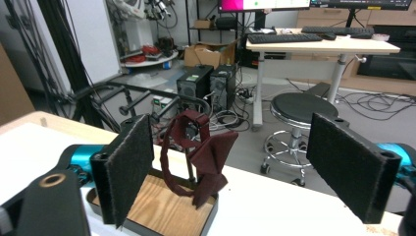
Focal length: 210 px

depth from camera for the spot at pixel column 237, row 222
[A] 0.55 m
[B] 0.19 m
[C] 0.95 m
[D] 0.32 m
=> [D]
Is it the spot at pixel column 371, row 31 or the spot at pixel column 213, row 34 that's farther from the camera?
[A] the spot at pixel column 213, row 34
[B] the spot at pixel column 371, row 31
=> [A]
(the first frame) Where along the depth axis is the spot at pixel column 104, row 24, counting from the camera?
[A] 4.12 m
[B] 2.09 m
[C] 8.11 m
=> [B]
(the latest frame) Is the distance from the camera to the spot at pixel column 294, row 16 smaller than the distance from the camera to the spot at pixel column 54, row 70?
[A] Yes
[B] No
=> [B]
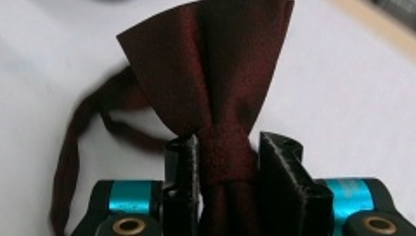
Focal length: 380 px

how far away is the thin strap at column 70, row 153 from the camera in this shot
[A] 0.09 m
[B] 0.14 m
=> [B]
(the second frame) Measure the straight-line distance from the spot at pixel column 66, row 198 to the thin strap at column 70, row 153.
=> 0.02 m
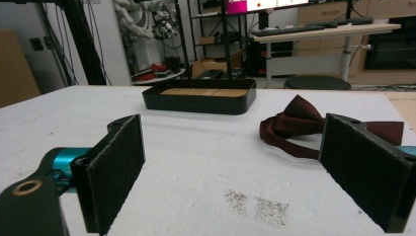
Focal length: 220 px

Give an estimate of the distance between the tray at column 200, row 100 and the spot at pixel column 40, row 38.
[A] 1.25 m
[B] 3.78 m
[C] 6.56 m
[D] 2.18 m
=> [D]
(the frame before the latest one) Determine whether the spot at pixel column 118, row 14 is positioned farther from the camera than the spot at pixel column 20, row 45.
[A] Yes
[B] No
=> [A]
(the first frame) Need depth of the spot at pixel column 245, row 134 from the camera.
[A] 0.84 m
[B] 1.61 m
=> [B]
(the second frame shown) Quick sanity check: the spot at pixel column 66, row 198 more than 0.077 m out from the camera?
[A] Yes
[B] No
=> [A]
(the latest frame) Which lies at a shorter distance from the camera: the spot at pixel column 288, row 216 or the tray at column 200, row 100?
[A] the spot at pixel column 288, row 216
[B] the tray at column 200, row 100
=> [A]
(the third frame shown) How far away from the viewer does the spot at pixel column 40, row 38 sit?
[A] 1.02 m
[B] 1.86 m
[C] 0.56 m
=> [B]
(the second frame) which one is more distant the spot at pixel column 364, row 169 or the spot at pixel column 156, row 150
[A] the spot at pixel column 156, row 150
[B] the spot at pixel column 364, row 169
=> [B]
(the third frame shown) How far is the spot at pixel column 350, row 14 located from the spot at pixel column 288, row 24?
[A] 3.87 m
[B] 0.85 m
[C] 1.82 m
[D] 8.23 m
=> [B]
